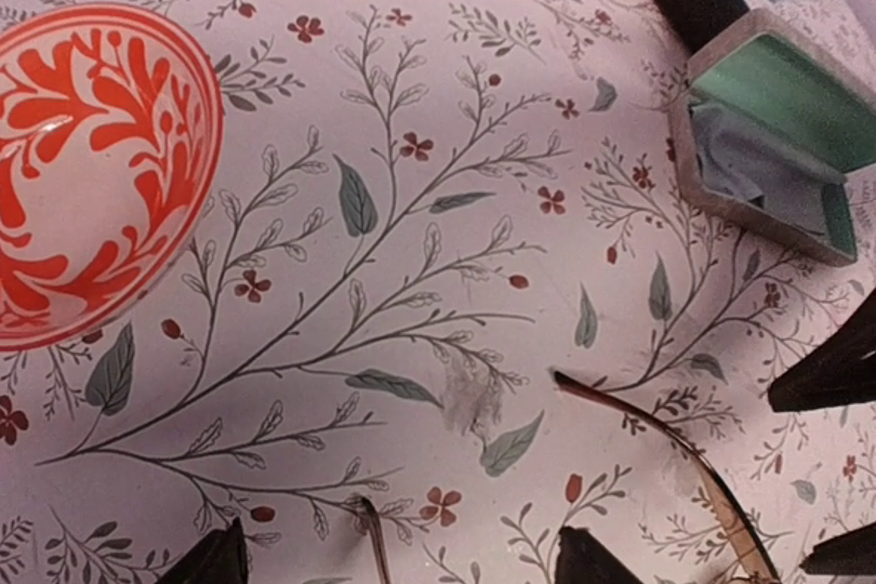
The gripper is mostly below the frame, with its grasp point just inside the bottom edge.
How far ahead of the fingertips, along the gripper's axis, is the red bowl near [73, 135]? I need it in centimetres. Answer in JSON.
Answer: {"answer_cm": 10.4}
Tell me whether the red bowl near [73, 135] sits left of the fingers. Answer in JSON.
Answer: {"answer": true}
